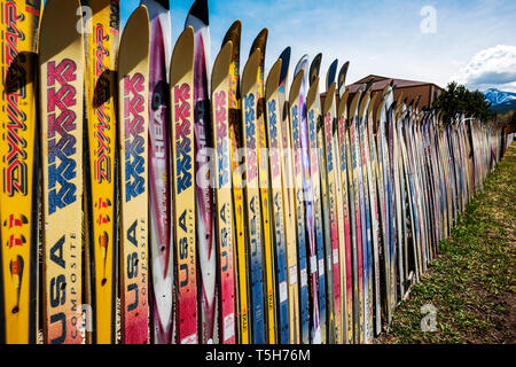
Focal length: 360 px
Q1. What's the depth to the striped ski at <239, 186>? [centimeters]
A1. 154.3 cm

